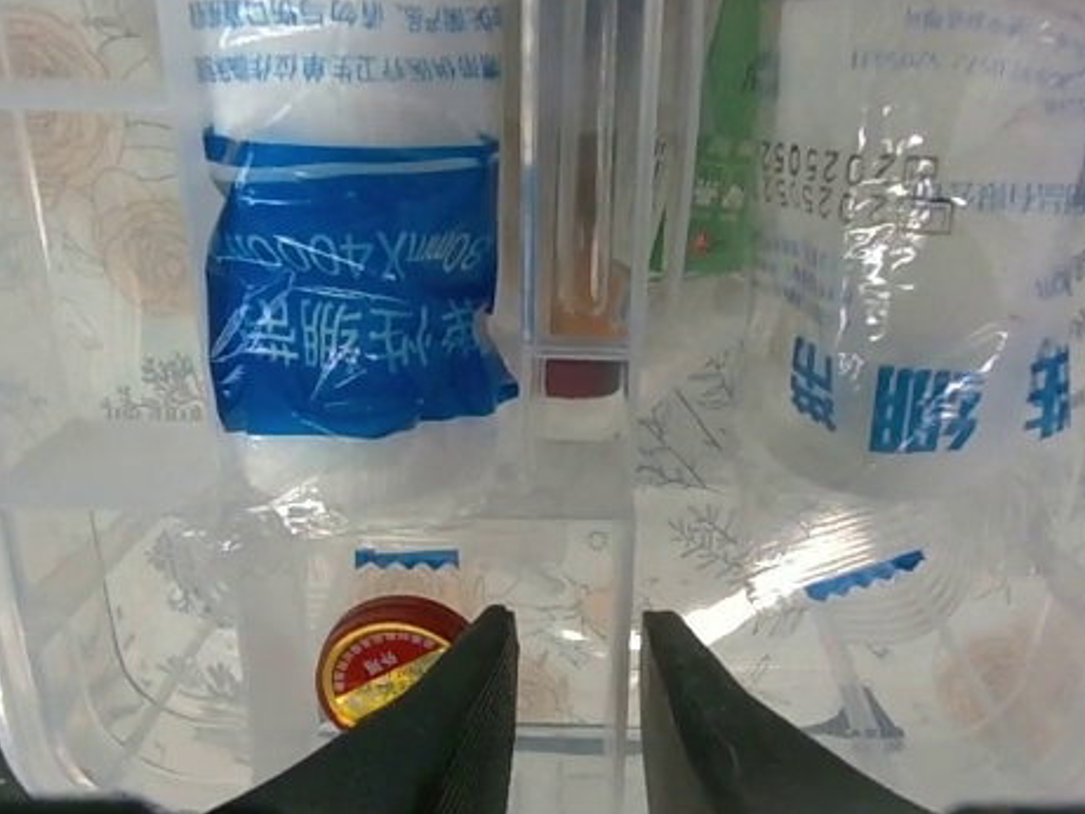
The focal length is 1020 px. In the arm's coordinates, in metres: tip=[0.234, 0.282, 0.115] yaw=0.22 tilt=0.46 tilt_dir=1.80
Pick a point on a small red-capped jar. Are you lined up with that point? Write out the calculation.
Small red-capped jar: pixel (396, 631)
Where the gripper would land: (586, 391)
Error right in the image ≈ -0.027 m
Error up in the image ≈ -0.001 m
Image right, in the arm's axes = (cos(yaw), sin(yaw)) = (cos(0.22), sin(0.22)) = (0.976, 0.218)
Image up, in the arm's axes = (-sin(yaw), cos(yaw)) = (-0.218, 0.976)
Move = error right · image right + error up · image up = -0.027 · (0.976, 0.218) + (-0.001) · (-0.218, 0.976) = (-0.026, -0.007) m
New position = tip + move = (0.234, 0.282) + (-0.026, -0.007) = (0.208, 0.275) m
Distance to move = √((-0.026)² + (-0.007)²) = 0.027 m
Lined up (within 0.02 m)? 0.027 ≥ 0.02, so no
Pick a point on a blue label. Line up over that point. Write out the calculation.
Blue label: pixel (356, 236)
Where the gripper would land: (586, 391)
Error right in the image ≈ -0.021 m
Error up in the image ≈ 0.059 m
Image right, in the arm's axes = (cos(yaw), sin(yaw)) = (cos(0.22), sin(0.22)) = (0.976, 0.218)
Image up, in the arm's axes = (-sin(yaw), cos(yaw)) = (-0.218, 0.976)
Move = error right · image right + error up · image up = -0.021 · (0.976, 0.218) + 0.059 · (-0.218, 0.976) = (-0.033, 0.053) m
New position = tip + move = (0.234, 0.282) + (-0.033, 0.053) = (0.201, 0.335) m
Distance to move = √((-0.033)² + 0.053²) = 0.062 m
Lined up before moving (within 0.02 m)? 0.062 ≥ 0.02, so no
